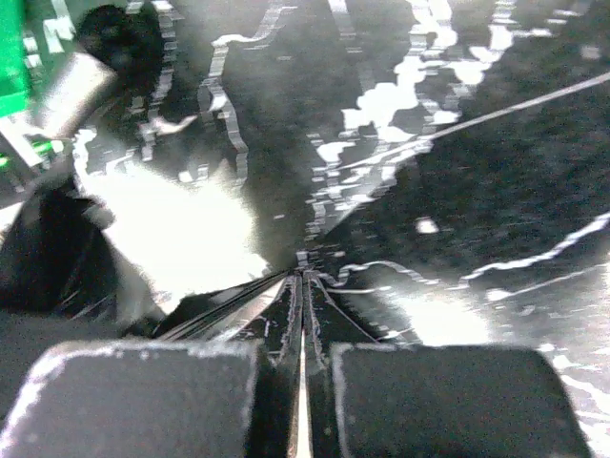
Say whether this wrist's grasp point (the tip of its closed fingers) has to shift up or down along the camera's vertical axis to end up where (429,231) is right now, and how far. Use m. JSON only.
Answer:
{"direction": "up", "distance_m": 0.020}

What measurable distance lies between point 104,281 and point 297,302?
81mm

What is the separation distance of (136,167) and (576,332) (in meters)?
0.221

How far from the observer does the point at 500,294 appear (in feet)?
0.340

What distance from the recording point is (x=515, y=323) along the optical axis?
0.106 metres

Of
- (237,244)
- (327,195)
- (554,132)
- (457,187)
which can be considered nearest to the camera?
(554,132)

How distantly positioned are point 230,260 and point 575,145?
163 millimetres

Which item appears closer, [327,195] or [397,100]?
[397,100]

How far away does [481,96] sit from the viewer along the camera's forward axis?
0.267 ft

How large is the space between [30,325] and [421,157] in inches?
5.11

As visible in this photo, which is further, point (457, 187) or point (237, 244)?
point (237, 244)

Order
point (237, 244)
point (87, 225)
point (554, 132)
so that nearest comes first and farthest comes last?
1. point (554, 132)
2. point (87, 225)
3. point (237, 244)

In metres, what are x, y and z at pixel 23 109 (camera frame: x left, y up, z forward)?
(0.218, 0.094, 0.282)

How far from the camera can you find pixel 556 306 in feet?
0.311

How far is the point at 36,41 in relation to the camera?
0.220 meters

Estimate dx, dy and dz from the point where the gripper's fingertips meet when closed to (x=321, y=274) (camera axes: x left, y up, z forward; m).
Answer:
(-0.007, 0.002, 0.005)

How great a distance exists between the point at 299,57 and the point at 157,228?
0.178 meters

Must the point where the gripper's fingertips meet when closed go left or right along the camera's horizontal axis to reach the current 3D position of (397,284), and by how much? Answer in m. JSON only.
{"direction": "right", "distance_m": 0.032}

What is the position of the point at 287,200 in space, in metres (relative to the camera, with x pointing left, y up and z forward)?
(0.008, 0.012, 0.144)

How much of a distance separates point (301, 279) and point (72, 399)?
104 millimetres

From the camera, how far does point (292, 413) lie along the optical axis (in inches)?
2.19

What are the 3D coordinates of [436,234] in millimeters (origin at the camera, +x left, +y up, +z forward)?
(-37, 0, 108)

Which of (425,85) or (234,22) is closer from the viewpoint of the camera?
(425,85)

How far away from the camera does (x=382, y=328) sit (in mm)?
146

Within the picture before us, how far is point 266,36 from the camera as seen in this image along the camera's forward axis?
11.0 cm

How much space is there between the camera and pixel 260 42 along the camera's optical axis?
0.113m

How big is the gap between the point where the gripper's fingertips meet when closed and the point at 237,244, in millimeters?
53
